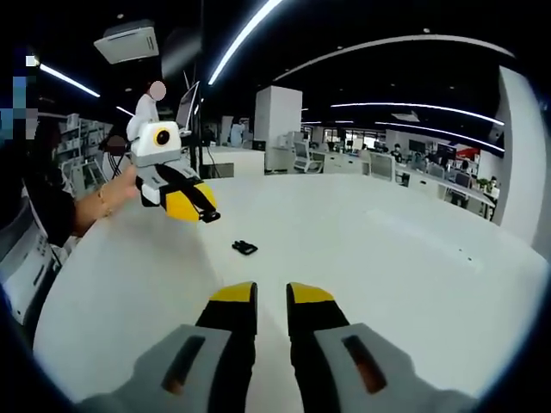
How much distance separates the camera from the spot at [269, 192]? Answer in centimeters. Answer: 49.7 cm
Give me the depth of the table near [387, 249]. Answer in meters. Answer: 0.236 m
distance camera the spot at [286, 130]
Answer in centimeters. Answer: 470.3 cm
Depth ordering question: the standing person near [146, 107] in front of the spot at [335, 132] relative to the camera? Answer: yes
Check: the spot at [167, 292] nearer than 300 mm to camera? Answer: yes
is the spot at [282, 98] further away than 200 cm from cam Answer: yes
